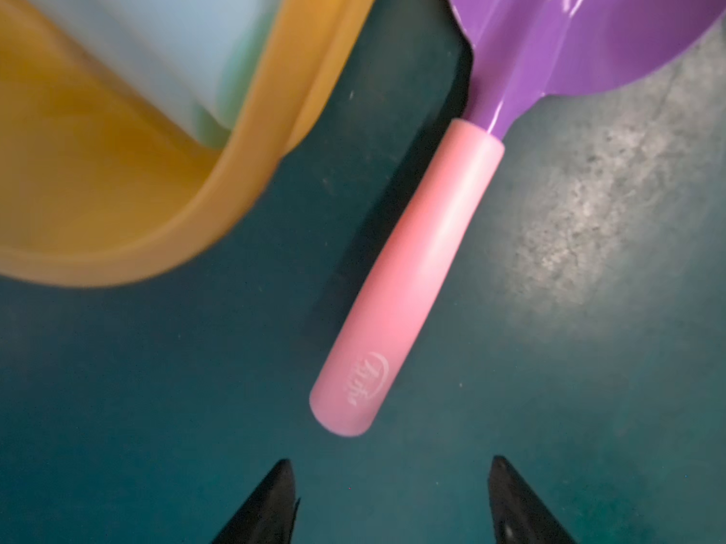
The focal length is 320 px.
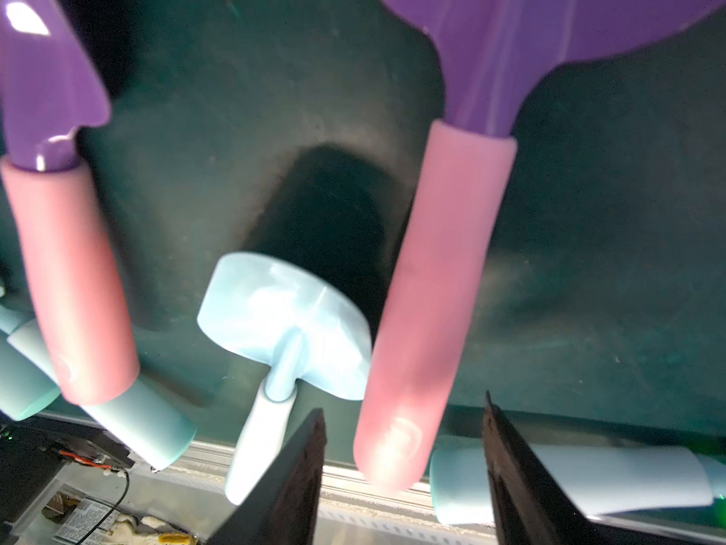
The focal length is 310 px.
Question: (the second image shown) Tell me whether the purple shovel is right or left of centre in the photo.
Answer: Right

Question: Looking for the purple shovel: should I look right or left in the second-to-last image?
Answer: Right

